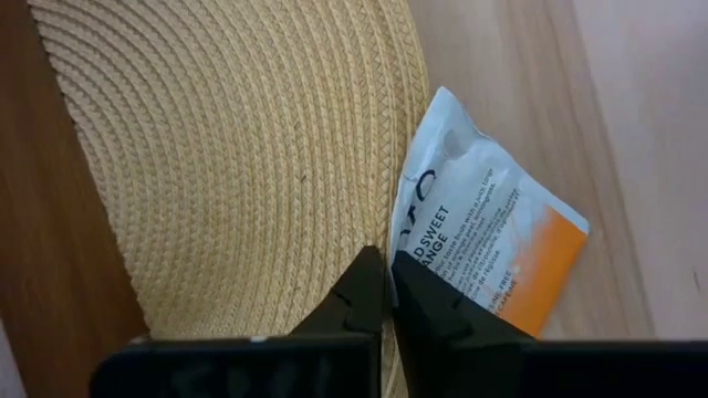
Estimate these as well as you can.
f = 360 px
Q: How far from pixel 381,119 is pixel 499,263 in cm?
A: around 6.5 centimeters
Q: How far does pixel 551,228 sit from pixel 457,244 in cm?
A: around 3.8 centimeters
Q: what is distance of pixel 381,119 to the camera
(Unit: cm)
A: around 12.8 centimeters
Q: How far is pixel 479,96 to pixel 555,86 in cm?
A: around 3.0 centimeters
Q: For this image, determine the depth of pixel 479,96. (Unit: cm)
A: around 13.8 centimeters
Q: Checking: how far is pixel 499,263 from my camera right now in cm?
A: around 12.4 centimeters
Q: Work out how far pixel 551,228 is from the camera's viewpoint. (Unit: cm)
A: around 12.8 centimeters
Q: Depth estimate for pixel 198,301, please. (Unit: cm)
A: around 13.0 centimeters
